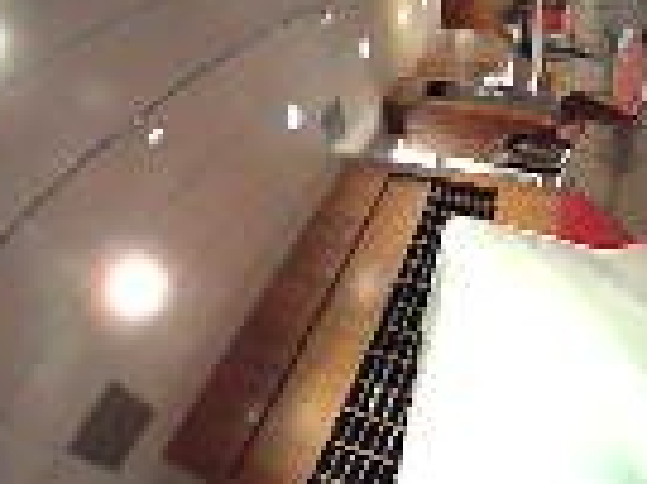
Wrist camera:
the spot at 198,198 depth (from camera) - 259 centimetres
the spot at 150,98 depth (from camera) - 206 centimetres
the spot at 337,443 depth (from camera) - 262 centimetres
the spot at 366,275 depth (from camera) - 359 centimetres
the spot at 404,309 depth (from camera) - 332 centimetres
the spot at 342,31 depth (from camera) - 380 centimetres
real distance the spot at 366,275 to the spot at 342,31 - 263 centimetres
